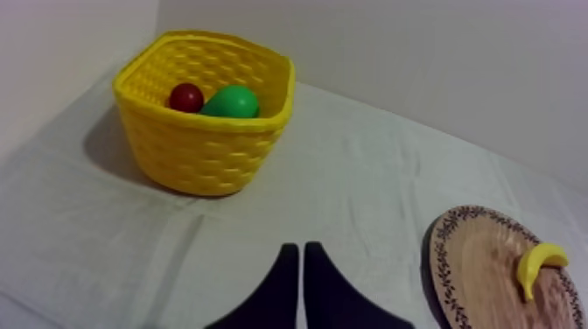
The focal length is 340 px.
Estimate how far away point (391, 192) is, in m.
0.448
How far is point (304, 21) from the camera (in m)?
0.592
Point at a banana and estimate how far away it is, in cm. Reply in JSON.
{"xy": [546, 254], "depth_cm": 37.5}
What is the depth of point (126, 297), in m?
0.255
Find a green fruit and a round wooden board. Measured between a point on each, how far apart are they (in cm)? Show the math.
Green fruit: at (231, 103), depth ≈ 42.1 cm
Round wooden board: at (480, 241), depth ≈ 40.2 cm
Gap in the image plane ≈ 38.0 cm
Depth gap = 42.1 - 40.2 = 1.9 cm
Straight-line distance = √(gap in the image plane² + depth gap²) = √(38.0² + 1.9²) = 38.0 cm
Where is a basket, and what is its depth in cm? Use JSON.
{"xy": [200, 152], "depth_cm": 31.4}
